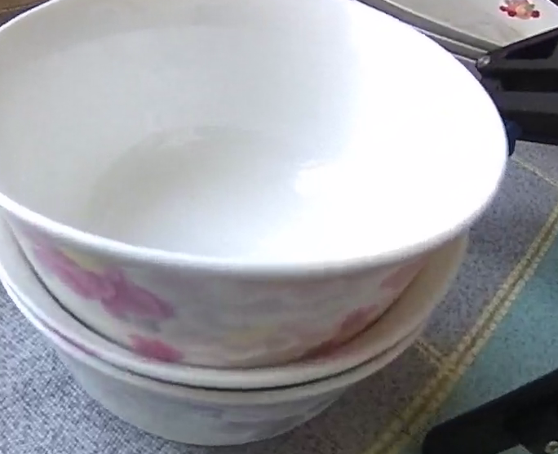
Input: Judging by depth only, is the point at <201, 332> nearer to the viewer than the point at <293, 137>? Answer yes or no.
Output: yes
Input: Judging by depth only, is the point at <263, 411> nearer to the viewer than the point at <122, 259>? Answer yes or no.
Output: no
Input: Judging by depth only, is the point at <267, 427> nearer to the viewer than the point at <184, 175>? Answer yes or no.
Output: yes
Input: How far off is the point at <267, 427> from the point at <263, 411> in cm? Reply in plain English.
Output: roughly 1.8cm
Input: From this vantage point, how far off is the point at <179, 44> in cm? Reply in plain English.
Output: 15.9cm or so.
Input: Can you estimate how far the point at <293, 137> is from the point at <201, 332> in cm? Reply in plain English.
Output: Straight line: 8.3cm.
